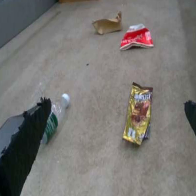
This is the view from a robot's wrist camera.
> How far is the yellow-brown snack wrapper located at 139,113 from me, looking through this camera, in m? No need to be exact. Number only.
0.51
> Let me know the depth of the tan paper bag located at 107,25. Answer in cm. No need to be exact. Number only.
93
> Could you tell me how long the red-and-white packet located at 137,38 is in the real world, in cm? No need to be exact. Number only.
14
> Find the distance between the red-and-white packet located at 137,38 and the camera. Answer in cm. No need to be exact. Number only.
80
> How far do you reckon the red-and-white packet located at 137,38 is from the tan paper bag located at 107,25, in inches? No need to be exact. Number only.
9
